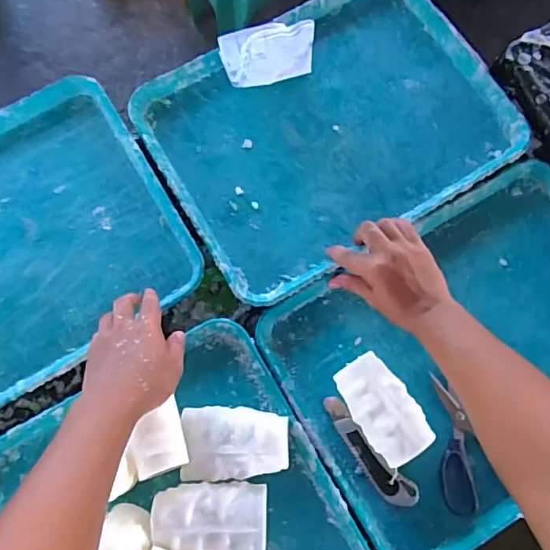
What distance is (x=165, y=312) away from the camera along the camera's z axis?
2.050ft

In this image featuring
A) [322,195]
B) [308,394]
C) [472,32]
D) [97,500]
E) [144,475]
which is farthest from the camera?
[472,32]

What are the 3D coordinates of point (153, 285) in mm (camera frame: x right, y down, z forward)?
(-151, 13, 631)

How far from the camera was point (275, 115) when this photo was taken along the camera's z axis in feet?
2.25

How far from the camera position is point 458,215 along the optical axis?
2.086ft

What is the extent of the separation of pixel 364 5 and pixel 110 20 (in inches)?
44.20

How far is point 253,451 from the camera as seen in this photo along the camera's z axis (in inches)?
20.76

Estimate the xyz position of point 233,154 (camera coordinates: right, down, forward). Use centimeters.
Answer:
(-5.4, -16.0, 67.2)

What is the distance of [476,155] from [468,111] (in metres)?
0.07

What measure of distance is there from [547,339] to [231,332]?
0.39m

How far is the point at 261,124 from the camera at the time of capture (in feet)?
2.24

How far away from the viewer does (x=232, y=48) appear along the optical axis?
679mm

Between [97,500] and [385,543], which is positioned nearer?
[97,500]

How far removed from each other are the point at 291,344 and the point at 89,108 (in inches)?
16.39

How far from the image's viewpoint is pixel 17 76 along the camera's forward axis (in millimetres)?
1455

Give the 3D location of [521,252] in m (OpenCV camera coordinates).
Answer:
(0.314, -0.028, 0.624)

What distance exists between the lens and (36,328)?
0.61 m

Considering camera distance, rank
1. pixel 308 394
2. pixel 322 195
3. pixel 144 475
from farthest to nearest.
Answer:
pixel 322 195
pixel 308 394
pixel 144 475

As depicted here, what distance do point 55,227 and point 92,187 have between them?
2.67 inches

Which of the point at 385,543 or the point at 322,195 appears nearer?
the point at 385,543

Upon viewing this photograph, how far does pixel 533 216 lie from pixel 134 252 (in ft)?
1.69

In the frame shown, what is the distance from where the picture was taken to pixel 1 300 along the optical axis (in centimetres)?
62.5
